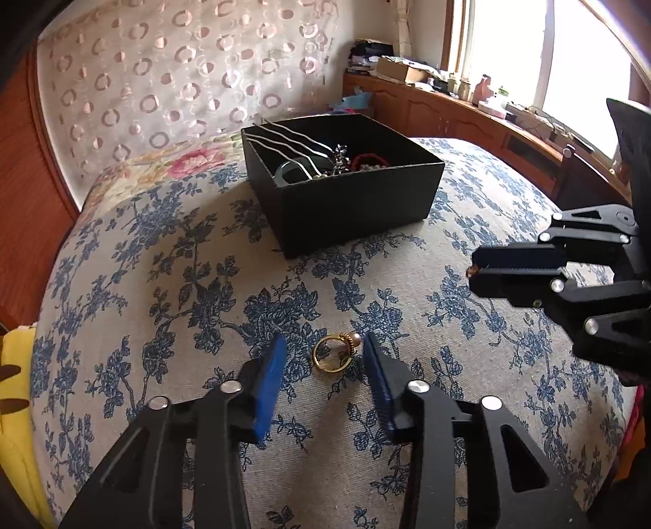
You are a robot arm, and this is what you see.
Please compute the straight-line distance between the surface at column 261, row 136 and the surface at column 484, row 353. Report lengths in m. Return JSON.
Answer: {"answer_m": 0.245}
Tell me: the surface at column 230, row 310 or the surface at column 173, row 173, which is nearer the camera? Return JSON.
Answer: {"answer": "surface at column 230, row 310"}
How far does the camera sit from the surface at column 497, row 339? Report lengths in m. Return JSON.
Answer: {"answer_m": 0.131}
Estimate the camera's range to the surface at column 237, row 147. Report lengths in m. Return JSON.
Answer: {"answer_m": 0.963}
